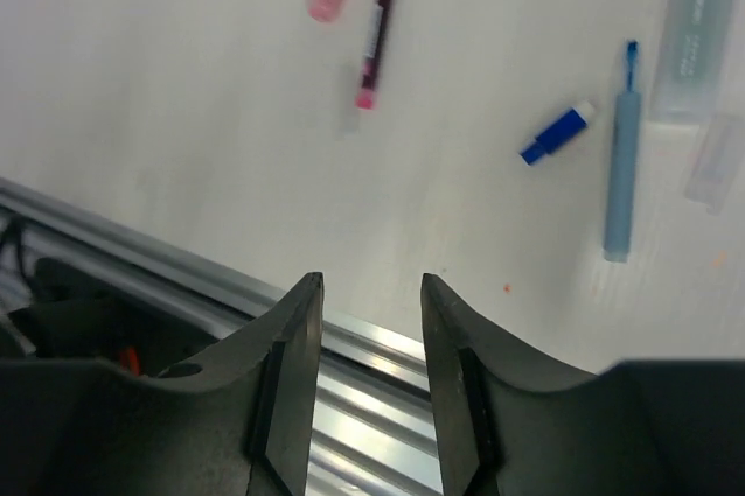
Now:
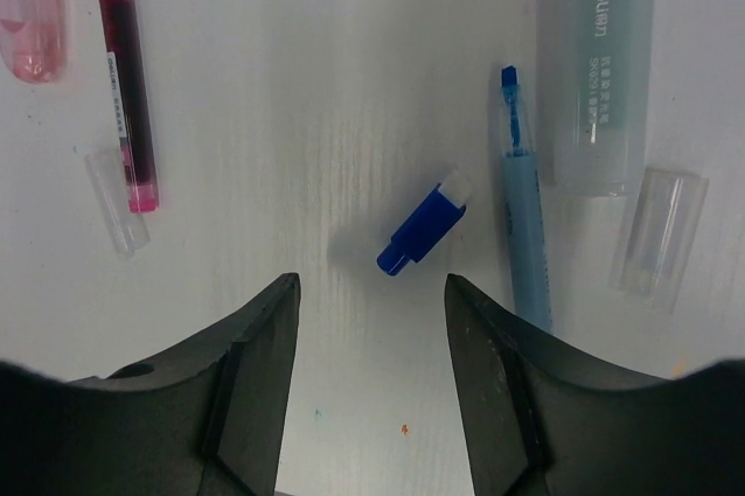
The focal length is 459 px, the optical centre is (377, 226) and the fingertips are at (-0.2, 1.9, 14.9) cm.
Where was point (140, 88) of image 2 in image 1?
[387, 29]
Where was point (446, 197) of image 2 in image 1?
[578, 113]
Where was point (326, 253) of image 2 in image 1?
[486, 145]
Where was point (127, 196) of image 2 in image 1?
[355, 95]
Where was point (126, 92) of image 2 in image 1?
[380, 30]
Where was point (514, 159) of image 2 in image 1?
[627, 94]
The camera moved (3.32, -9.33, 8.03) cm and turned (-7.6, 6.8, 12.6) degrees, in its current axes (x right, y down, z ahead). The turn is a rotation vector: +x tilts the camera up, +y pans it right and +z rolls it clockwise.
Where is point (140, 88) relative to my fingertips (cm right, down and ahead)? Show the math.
Match in image 1: (387, 29)
Lens distortion: small
With the camera's turn undone = (387, 29) rotated by (7.6, -6.8, -12.6) degrees = (278, -41)
Shift in x = 278 - 140 = 138 px
Pixels from centre = 278 - 377 = -99 px
Depth = (focal length · move right - pixels from centre · move ahead) / shift = (459 · 3.32 - (-99) · 8.03) / 138 = (1523.88 - (-794.97)) / 138 = 2318.85 / 138 = 16.8 cm
Right of the camera = (x - centre x) · depth / focal length = (140 - 377) · 16.8 / 459 = -8.7 cm
Down from the camera = (y - centre y) · depth / focal length = (88 - 226) · 16.8 / 459 = -5.1 cm
From the fingertips = (right, down, depth) - fingertips = (-8.7, -5.1, 16.8) - (-0.2, 1.9, 14.9) = (-8.5, -7.0, 1.9) cm
If I closed now, would that point be between the fingertips? no
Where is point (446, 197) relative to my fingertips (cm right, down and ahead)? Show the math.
Match in image 1: (578, 113)
Lens distortion: small
With the camera's turn undone = (578, 113) rotated by (7.6, -6.8, -12.6) degrees = (488, 16)
Shift in y = 16 - 197 = -181 px
Pixels from centre = 16 - 226 = -210 px
Depth = (focal length · move down - pixels from centre · move ahead) / shift = (459 · (-9.33) - (-210) · 8.03) / (-181) = (-4282.47 - (-1686.3)) / (-181) = -2596.17 / (-181) = 14.3 cm
Right of the camera = (x - centre x) · depth / focal length = (446 - 377) · 14.3 / 459 = 2.1 cm
Down from the camera = (y - centre y) · depth / focal length = (197 - 226) · 14.3 / 459 = -0.9 cm
From the fingertips = (right, down, depth) - fingertips = (2.1, -0.9, 14.3) - (-0.2, 1.9, 14.9) = (2.3, -2.8, -0.6) cm
If I closed now, would that point be between the fingertips? no
